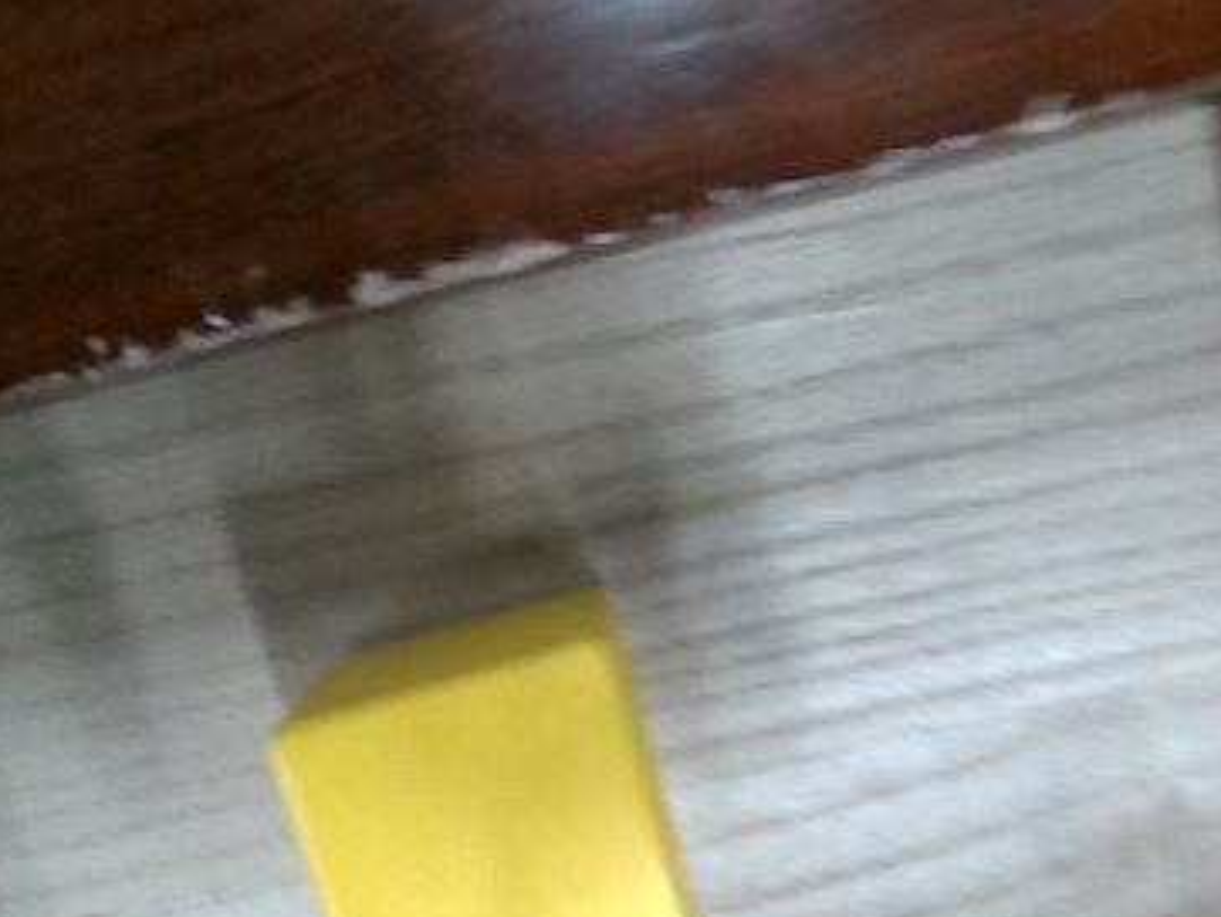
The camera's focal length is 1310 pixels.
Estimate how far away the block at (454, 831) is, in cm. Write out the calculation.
Actual span ≈ 4.8 cm
Opposite edges: (308, 873), (653, 776)
Apparent span = √((653 - 308)² + (873 - 776)²) = 358 px
Depth = focal length · actual span / apparent span = 1310 · 4.8 / 358 = 17.6 cm
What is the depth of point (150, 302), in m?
0.127
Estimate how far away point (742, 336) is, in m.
0.214
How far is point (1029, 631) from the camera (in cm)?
22.4
